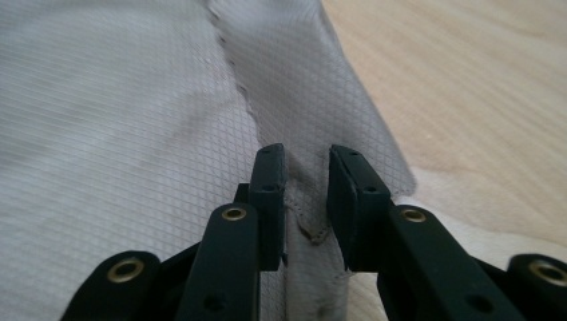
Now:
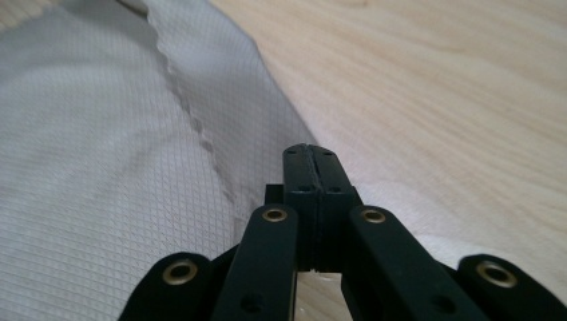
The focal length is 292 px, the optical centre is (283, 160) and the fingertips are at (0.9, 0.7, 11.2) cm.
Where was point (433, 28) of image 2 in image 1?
[511, 8]
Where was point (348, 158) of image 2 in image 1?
[424, 143]
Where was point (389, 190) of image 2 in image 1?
[470, 182]
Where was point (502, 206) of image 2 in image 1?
out of view
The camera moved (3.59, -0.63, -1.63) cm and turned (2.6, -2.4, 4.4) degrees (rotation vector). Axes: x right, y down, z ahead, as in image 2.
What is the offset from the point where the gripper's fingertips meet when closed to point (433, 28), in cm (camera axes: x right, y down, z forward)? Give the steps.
Same point in image 1: (511, 8)
Lens distortion: small
Corrected for the turn = (511, 8) rotated by (-2.6, 2.4, -4.4) degrees = (513, 2)
Disparity in x = 513 - 433 = 80 px
Pixels from centre = 513 - 283 = 230 px
Depth = (focal length * move right - pixels from centre * move ahead) / disparity = (292 * 3.59 - 230 * (-1.63)) / 80 = (1048.28 - (-374.9)) / 80 = 1423.18 / 80 = 17.8 cm
Right of the camera: about 9.3 cm
Down from the camera: about -8.1 cm
From the fingertips = (right, down, depth) - fingertips = (9.3, -8.1, 17.8) - (0.9, 0.7, 11.2) = (8.4, -8.8, 6.6) cm
If I closed now, would that point be between the fingertips? no
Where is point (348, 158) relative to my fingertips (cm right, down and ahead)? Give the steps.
Same point in image 1: (424, 143)
Lens distortion: small
Corrected for the turn = (424, 143) rotated by (-2.6, 2.4, -4.4) degrees = (438, 145)
Disparity in x = 438 - 348 = 90 px
Pixels from centre = 438 - 283 = 155 px
Depth = (focal length * move right - pixels from centre * move ahead) / disparity = (292 * 3.59 - 155 * (-1.63)) / 90 = (1048.28 - (-252.65)) / 90 = 1300.93 / 90 = 14.5 cm
Right of the camera = (x - centre x) * depth / focal length = (348 - 283) * 14.5 / 292 = 3.2 cm
Down from the camera = (y - centre y) * depth / focal length = (158 - 160) * 14.5 / 292 = -0.1 cm
From the fingertips = (right, down, depth) - fingertips = (3.2, -0.1, 14.5) - (0.9, 0.7, 11.2) = (2.3, -0.8, 3.3) cm
If I closed now, would that point be between the fingertips? no
